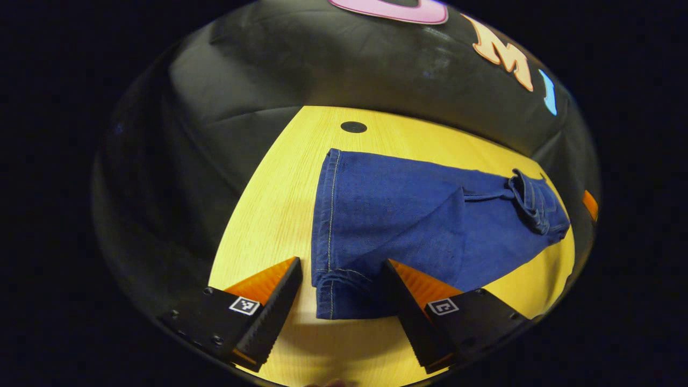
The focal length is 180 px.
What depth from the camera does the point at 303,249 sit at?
0.152 m

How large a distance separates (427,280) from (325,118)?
38.0cm

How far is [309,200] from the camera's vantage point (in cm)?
19.2

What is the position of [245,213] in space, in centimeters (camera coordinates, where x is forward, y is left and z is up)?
(16.9, 10.9, -2.1)

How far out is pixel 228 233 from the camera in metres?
0.149

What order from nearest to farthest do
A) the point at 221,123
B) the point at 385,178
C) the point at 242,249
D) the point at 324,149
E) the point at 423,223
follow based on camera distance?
the point at 242,249 → the point at 423,223 → the point at 385,178 → the point at 324,149 → the point at 221,123

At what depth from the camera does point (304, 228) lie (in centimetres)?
16.7

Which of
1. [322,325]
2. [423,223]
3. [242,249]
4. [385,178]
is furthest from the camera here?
[385,178]

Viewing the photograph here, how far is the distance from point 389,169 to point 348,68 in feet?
1.003

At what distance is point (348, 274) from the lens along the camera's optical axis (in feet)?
0.427

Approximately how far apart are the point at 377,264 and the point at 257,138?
0.504m

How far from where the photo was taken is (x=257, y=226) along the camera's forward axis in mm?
161

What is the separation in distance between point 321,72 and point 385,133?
22.9cm

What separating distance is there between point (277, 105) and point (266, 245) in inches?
16.38

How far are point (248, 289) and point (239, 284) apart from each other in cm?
1.0

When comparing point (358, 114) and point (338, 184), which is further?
point (358, 114)

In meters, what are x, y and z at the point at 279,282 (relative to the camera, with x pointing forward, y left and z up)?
(0.097, 0.043, -0.065)

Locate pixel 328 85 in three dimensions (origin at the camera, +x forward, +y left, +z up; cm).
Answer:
(33.9, 3.7, 31.0)

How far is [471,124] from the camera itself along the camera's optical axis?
37.9cm

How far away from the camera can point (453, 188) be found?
21.1 centimetres

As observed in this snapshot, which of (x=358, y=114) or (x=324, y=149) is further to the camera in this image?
(x=358, y=114)

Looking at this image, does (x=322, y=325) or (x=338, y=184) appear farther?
(x=338, y=184)

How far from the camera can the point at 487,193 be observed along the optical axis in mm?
211
